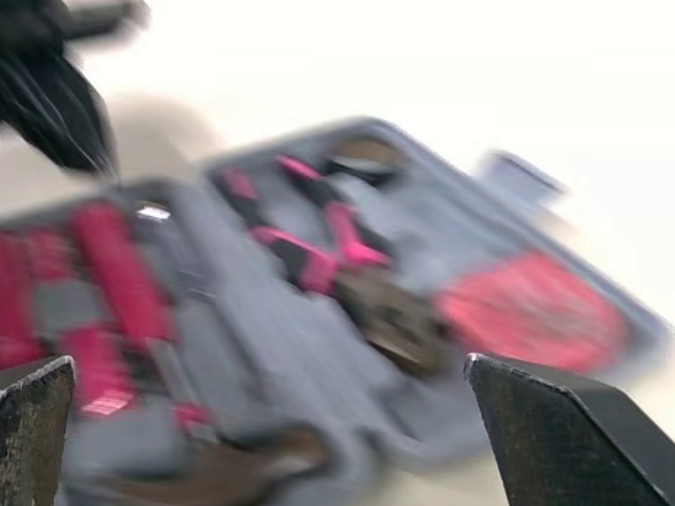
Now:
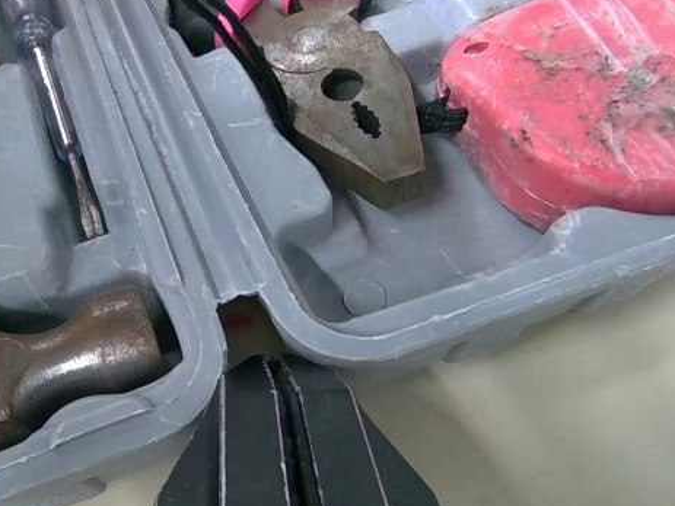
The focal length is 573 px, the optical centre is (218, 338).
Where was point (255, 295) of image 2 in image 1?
[376, 426]
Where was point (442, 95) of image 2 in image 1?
[444, 320]
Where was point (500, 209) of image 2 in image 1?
hidden
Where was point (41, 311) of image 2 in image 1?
[251, 441]
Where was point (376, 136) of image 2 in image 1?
[417, 343]
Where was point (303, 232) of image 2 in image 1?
[384, 394]
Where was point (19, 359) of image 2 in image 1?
[258, 464]
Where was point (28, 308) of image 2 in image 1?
[244, 439]
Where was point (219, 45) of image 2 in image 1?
[318, 293]
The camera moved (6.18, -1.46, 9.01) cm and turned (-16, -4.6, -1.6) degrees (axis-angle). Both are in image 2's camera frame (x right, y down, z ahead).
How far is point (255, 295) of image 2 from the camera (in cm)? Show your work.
In image 1: (376, 426)
Lens distortion: small
With the camera's turn undone = (376, 426) rotated by (16, 4.6, 1.6) degrees = (426, 270)
Parallax in x = 426 − 255 = 171 px
Pixels from centre = 426 − 218 = 208 px
Depth = (focal length × move right − pixels from centre × move ahead) / parallax = (573 × 6.18 − 208 × 9.01) / 171 = (3541.14 − 1874.08) / 171 = 1667.06 / 171 = 9.7 cm
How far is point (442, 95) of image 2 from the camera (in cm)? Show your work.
In image 1: (444, 320)
Lens distortion: small
With the camera's turn undone = (444, 320) rotated by (16, 4.6, 1.6) degrees = (515, 158)
Parallax in x = 515 − 442 = 73 px
Pixels from centre = 515 − 218 = 297 px
Depth = (focal length × move right − pixels from centre × move ahead) / parallax = (573 × 6.18 − 297 × 9.01) / 73 = (3541.14 − 2675.97) / 73 = 865.17 / 73 = 11.9 cm
